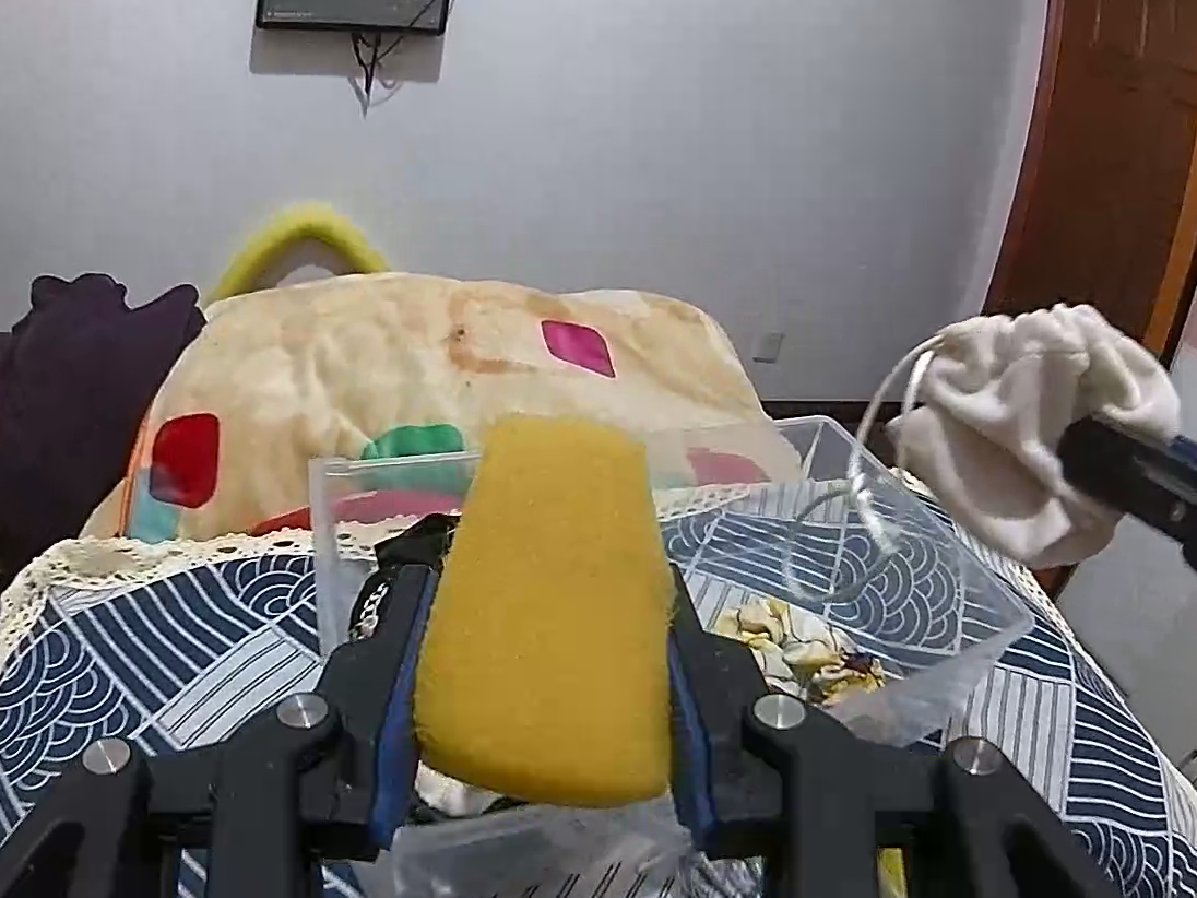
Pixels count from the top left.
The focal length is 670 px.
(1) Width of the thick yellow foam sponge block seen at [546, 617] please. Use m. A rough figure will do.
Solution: 0.04 m
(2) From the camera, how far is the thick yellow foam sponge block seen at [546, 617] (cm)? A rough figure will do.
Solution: 10 cm
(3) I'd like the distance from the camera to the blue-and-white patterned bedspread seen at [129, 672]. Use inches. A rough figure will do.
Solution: 9 in
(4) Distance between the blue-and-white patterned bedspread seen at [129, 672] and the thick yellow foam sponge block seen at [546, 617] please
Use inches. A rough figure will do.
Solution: 9 in
